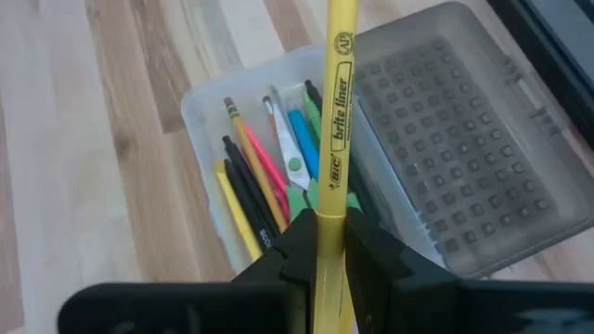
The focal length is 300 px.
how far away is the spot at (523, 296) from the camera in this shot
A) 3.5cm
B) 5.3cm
A) 3.5cm
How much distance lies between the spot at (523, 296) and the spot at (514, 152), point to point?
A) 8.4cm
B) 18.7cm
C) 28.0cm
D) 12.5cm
C) 28.0cm
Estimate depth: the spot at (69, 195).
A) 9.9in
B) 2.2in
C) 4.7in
A) 9.9in
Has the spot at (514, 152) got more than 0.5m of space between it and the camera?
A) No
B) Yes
A) No
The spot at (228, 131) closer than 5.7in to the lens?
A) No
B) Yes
A) No
